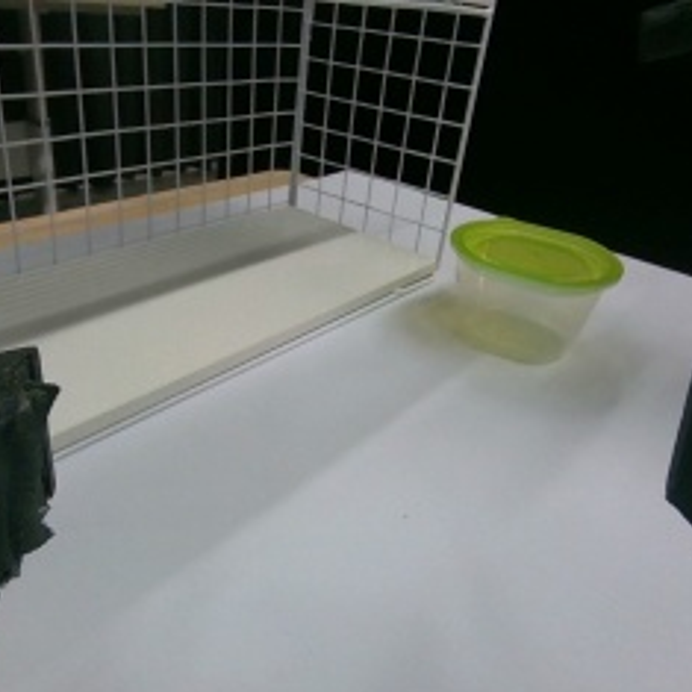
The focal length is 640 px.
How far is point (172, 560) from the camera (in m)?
0.237
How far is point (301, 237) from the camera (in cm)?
50.7
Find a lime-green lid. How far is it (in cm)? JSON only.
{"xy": [528, 251], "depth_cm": 40.5}
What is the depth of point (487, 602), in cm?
23.5
